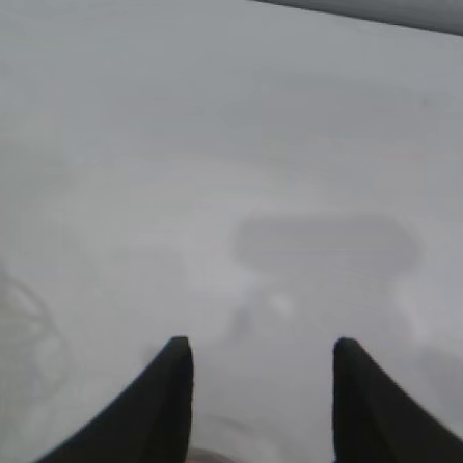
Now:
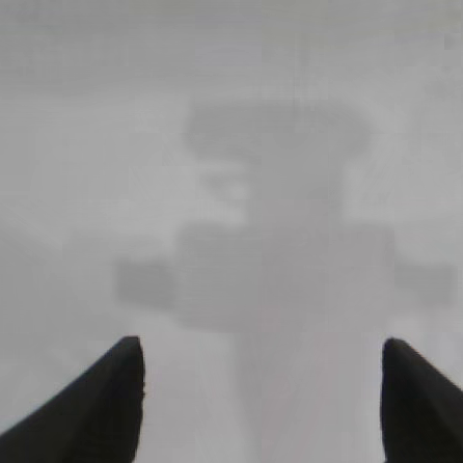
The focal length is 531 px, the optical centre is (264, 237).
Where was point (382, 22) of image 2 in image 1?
out of view
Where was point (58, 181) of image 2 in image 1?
out of view
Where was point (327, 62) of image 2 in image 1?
out of view
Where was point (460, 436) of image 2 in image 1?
on the gripper
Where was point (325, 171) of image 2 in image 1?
out of view
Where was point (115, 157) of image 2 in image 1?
out of view
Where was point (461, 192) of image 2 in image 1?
out of view
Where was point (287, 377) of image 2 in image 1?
out of view
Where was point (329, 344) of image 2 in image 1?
out of view
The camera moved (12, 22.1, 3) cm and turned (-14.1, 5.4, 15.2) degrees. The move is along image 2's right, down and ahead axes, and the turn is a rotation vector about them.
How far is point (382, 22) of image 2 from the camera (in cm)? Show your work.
In image 1: out of view, so can't triangulate
Estimated depth ≈ 24.7 cm
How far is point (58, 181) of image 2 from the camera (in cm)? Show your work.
In image 1: out of view, so can't triangulate
Estimated depth ≈ 26.1 cm
